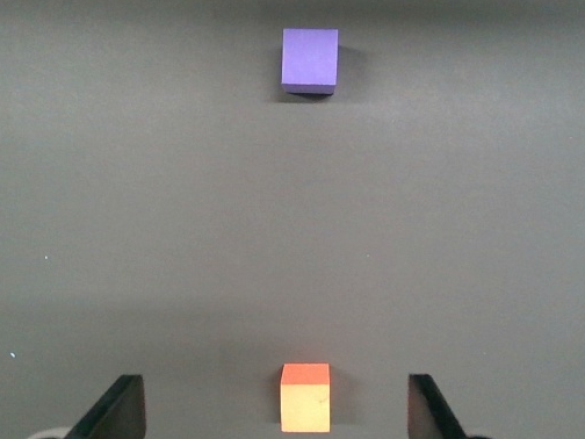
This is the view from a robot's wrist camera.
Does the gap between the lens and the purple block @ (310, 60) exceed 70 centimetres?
No.
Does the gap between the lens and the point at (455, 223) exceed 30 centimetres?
Yes.
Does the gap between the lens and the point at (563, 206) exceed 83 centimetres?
No.
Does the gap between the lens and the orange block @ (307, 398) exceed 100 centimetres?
No.
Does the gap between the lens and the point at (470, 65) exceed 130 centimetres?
No.
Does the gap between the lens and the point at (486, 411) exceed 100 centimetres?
No.
